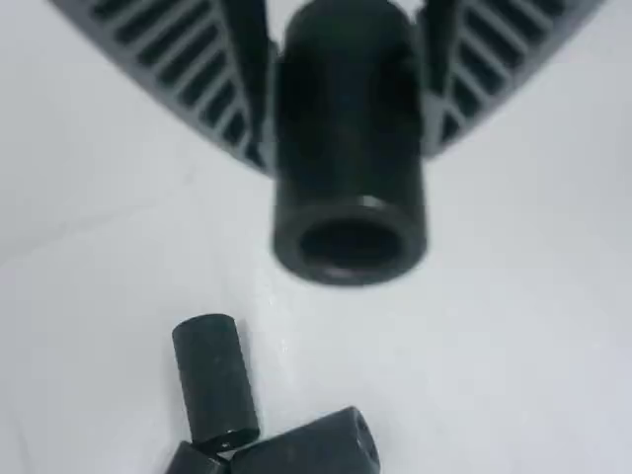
Pixel (613, 137) is at a depth of 27.4 cm.
The estimated depth of pixel (480, 222) from the camera is 27.6 cm.
In camera coordinates, pixel (351, 349) has a depth of 28.3 cm.
A straight line from pixel (351, 349) to pixel (600, 69) would be 22.4 cm long.
Seen from the camera, pixel (600, 69) lies at a depth of 26.4 cm.
